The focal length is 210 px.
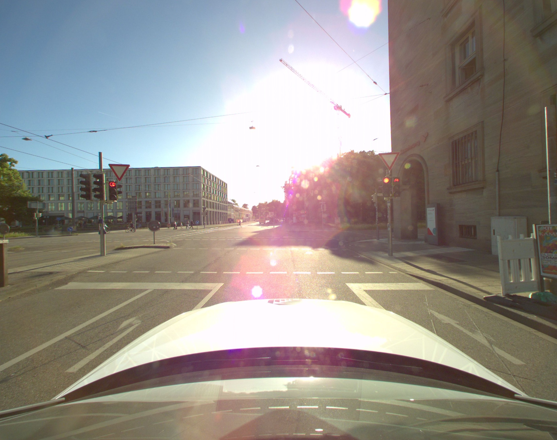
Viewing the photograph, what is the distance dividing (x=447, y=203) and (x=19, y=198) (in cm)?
6058

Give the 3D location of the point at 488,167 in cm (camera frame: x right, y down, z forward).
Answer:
(762, -189, 753)

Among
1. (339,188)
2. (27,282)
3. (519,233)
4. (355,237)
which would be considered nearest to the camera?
(519,233)

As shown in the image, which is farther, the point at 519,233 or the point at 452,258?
the point at 452,258

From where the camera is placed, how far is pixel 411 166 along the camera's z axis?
42.4 ft

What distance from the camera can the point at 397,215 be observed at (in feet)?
45.2

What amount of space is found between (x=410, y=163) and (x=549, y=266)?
10.7 m

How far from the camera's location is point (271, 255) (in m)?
9.04

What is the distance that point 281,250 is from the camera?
10.9 metres

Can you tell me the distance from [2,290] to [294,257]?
25.3ft

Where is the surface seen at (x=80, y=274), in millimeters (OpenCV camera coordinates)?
(-5766, 1568, 6267)

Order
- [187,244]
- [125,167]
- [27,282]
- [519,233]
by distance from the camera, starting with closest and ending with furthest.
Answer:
[519,233] → [27,282] → [125,167] → [187,244]

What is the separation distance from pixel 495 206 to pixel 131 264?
1291 centimetres

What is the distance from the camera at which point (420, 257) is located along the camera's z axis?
7651 mm

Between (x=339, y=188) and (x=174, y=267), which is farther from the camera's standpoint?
(x=339, y=188)

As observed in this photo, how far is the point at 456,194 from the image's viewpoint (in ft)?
29.4

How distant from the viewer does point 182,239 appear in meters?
17.9

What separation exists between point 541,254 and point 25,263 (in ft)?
50.8

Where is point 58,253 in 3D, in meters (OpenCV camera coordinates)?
(-11.36, 1.72, 11.14)

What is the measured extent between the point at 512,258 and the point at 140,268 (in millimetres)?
9348

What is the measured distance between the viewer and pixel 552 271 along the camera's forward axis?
3410mm

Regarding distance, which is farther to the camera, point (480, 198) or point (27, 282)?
point (480, 198)

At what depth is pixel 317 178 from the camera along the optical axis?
4382cm
